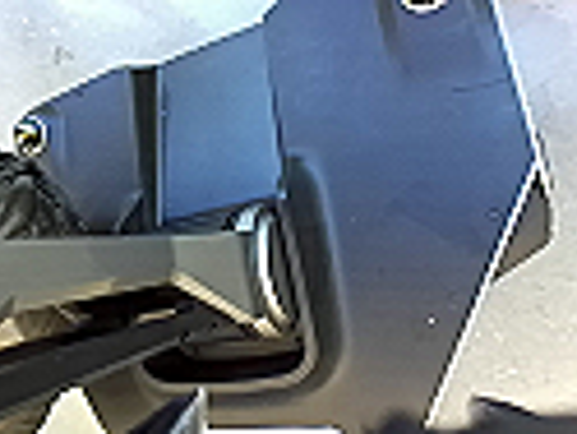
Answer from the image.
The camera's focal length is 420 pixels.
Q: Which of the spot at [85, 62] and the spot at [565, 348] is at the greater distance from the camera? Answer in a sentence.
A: That's the spot at [85, 62].
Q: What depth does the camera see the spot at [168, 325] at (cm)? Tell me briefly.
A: About 28.2cm from the camera.
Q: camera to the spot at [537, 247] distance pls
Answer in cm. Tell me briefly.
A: About 38.2cm from the camera.
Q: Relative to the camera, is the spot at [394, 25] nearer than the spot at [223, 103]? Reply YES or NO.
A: YES
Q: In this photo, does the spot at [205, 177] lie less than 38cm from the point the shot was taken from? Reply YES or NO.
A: NO
